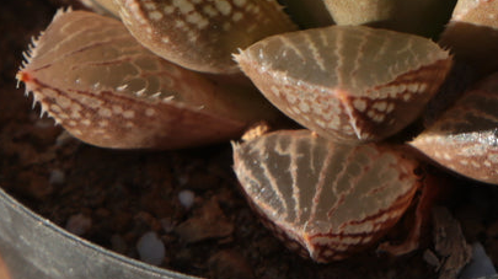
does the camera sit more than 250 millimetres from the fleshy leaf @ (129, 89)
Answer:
no
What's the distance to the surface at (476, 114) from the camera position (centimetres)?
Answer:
Maybe 14.5 centimetres.
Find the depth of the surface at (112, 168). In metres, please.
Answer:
0.162 metres from the camera.
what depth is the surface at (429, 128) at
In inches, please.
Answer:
Estimated at 5.8 inches.
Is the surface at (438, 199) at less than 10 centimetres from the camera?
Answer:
no
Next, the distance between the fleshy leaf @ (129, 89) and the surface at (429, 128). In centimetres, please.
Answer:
About 2.2 centimetres, straight-line.
